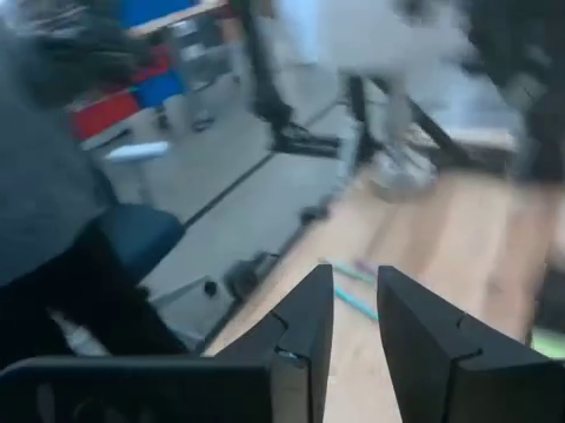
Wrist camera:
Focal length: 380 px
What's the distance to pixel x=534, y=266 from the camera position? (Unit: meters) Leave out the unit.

0.510

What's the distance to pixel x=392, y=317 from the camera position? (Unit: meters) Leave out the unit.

0.086

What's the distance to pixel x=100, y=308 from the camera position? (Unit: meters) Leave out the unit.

0.921

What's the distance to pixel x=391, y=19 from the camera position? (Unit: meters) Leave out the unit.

0.474

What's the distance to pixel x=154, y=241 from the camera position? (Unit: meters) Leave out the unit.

1.385

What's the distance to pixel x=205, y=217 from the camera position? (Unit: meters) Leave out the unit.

2.482

